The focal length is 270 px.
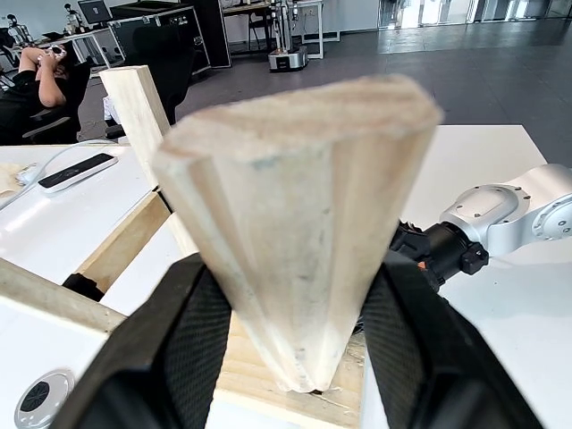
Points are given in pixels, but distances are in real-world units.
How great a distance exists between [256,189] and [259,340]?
67 mm

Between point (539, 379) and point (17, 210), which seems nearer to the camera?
point (539, 379)

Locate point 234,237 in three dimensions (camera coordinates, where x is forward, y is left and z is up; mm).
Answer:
(60, 13, -1)

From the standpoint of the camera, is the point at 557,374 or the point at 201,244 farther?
the point at 557,374

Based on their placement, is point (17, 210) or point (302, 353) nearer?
point (302, 353)

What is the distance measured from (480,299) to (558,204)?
113mm

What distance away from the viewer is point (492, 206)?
237 mm

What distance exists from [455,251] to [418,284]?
7.98 inches

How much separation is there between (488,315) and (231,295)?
0.294 meters

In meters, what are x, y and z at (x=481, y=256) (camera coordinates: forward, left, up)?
(0.234, -0.163, -0.019)

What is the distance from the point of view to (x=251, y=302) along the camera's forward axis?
0.259ft

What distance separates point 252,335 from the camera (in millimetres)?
100

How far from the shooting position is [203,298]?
68mm

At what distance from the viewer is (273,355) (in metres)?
0.107

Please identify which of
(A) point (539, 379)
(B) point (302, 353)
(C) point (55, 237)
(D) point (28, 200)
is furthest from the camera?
(D) point (28, 200)

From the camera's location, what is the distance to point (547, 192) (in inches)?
8.96

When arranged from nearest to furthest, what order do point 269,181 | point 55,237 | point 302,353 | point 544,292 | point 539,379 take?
1. point 269,181
2. point 302,353
3. point 539,379
4. point 544,292
5. point 55,237

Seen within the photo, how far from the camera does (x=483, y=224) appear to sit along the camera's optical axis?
233 mm

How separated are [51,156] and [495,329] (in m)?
0.995

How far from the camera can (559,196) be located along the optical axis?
0.726 ft

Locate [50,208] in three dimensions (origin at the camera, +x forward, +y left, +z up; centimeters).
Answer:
(53.9, 48.1, 5.1)

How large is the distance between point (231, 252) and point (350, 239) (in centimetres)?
2.8

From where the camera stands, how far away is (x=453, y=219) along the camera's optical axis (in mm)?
245
